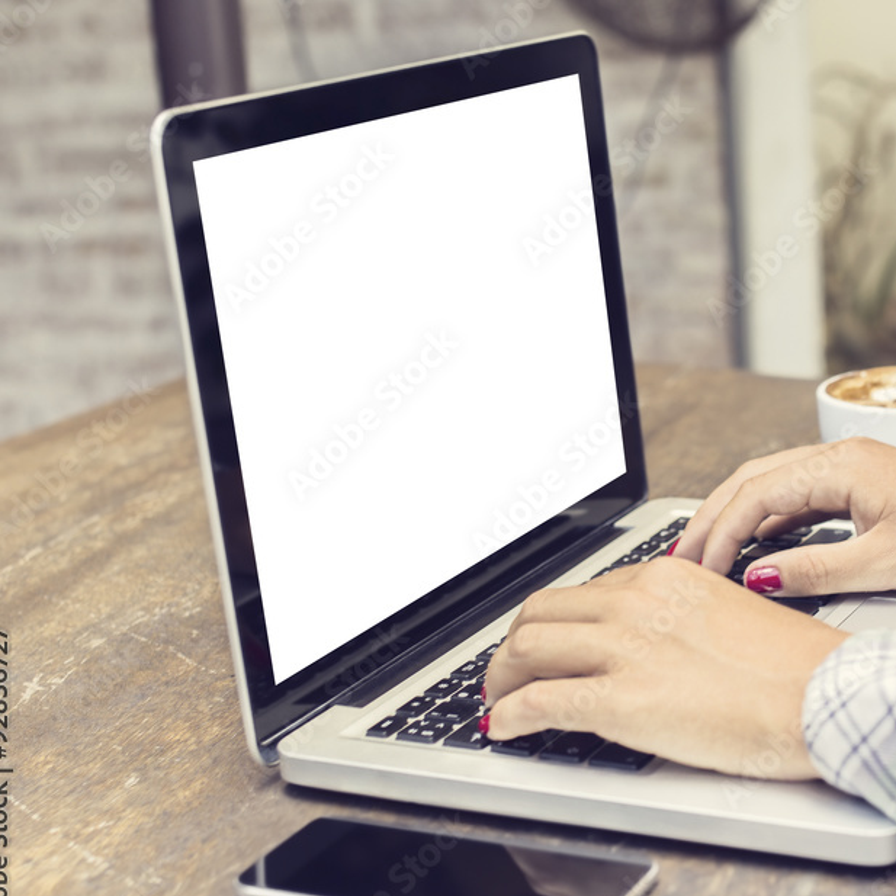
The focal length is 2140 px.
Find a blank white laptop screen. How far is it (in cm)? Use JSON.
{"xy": [407, 350], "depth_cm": 79.8}
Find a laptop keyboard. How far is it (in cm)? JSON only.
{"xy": [568, 748], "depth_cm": 70.7}
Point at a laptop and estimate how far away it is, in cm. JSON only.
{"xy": [450, 442], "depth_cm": 82.4}
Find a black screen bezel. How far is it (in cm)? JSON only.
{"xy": [218, 401], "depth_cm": 70.7}
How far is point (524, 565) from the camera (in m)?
0.87
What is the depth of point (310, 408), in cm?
74.9
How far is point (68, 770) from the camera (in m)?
0.75
